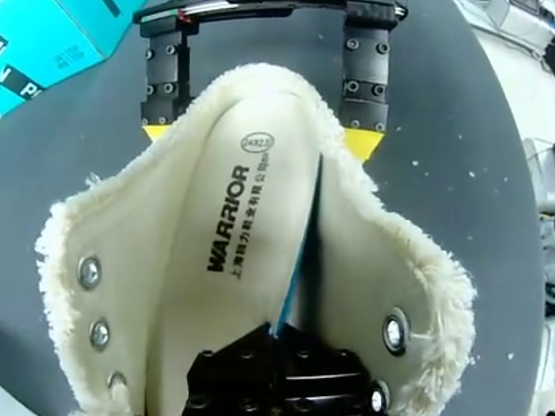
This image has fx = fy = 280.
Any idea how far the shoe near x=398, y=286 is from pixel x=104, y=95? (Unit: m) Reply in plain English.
About 0.29 meters apart.
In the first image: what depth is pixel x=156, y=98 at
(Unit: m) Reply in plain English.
Estimated at 0.13 meters.
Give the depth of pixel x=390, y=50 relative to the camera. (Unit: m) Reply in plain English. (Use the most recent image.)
It's about 0.19 meters away.
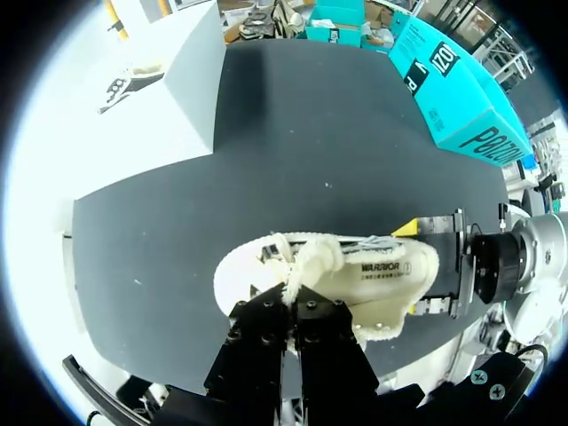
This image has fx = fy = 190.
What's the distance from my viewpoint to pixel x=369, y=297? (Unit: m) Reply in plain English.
Somewhere near 0.19 meters.
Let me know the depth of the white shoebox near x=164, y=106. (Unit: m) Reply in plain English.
Approximately 0.11 meters.
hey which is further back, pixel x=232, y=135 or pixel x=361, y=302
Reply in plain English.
Pixel x=232, y=135 is deeper.
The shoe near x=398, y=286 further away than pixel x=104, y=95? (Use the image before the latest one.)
no
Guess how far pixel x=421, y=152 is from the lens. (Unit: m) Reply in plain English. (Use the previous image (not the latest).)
0.16 meters, roughly.
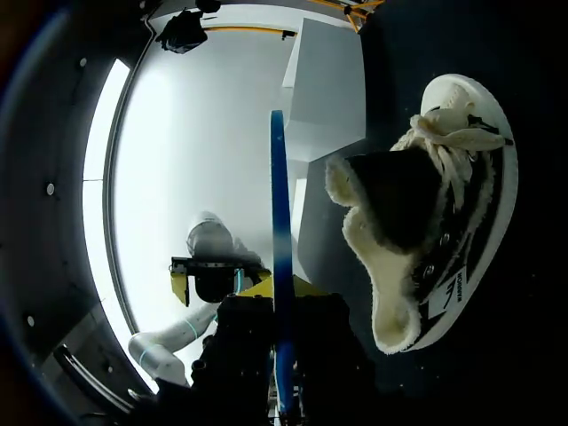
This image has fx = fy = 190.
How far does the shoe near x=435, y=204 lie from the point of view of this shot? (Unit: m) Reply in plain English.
About 0.07 meters.
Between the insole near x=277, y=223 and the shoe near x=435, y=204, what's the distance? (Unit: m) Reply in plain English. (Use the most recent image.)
Approximately 0.08 meters.
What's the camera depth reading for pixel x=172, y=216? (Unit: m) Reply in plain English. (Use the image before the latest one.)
It's roughly 0.22 meters from the lens.
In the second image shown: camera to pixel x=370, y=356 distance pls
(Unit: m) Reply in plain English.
0.20 meters or so.
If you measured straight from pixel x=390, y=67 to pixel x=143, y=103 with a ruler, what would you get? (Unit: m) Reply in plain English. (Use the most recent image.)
Looks like 2.03 meters.
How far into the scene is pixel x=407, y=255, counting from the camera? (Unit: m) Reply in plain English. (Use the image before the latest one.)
0.19 meters, roughly.
